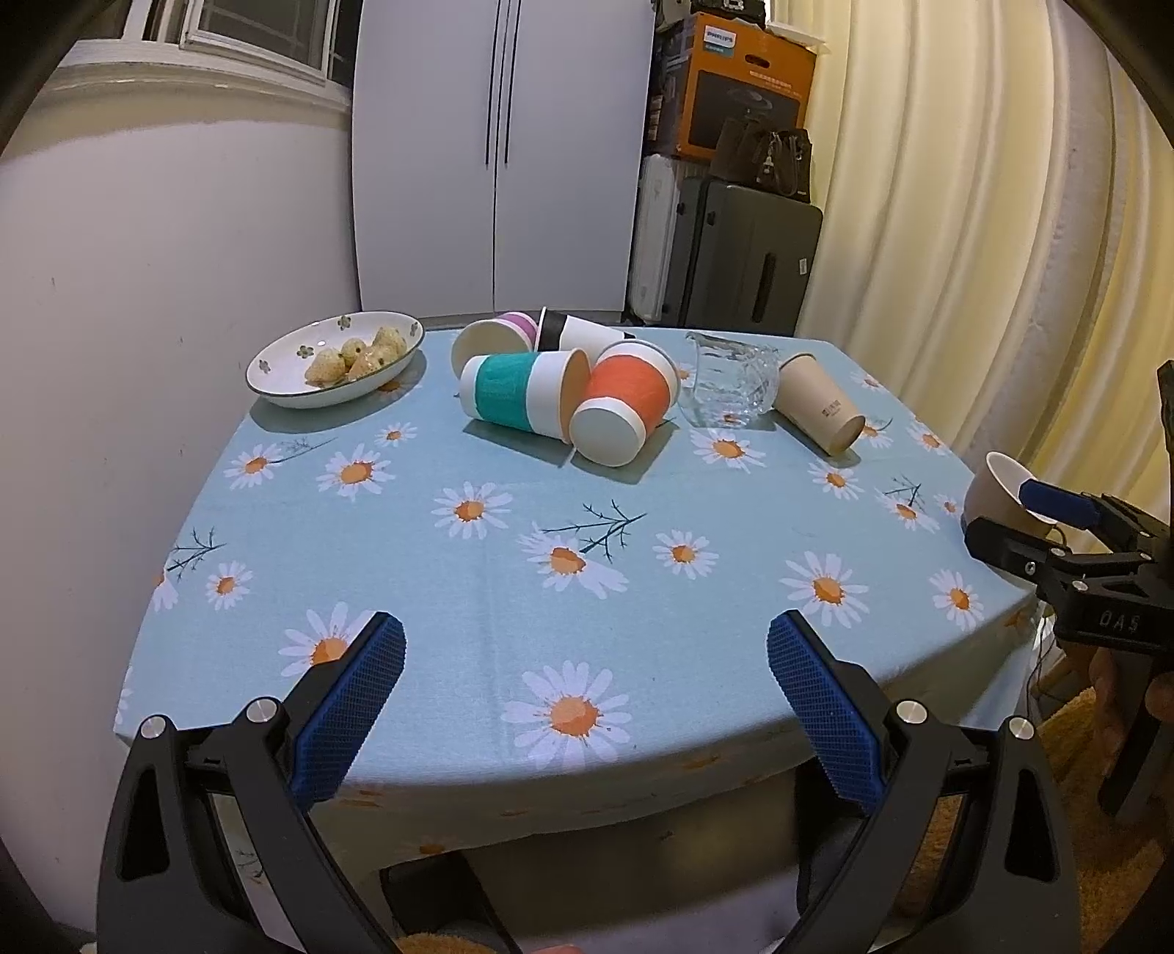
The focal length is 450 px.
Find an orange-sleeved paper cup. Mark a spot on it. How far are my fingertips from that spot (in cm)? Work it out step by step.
Where the fingertips would meet: at (589, 609), depth ≈ 13.1 cm
Orange-sleeved paper cup: at (633, 385), depth ≈ 32.9 cm
Forward = object depth - fingertip depth = 32.9 - 13.1 = 19.8 cm
Right of the fingertips ≈ 3.3 cm
Down from the fingertips ≈ -11.3 cm
Total distance = √(forward² + right² + down²) = √(19.8² + 3.3² + (-11.3)²) = 23.0 cm
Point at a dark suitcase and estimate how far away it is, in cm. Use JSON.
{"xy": [743, 246], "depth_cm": 107.8}
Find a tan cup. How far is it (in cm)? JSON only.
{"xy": [813, 402], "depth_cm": 37.5}
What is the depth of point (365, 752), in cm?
16.9
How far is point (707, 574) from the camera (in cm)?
27.3
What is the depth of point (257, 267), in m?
0.70
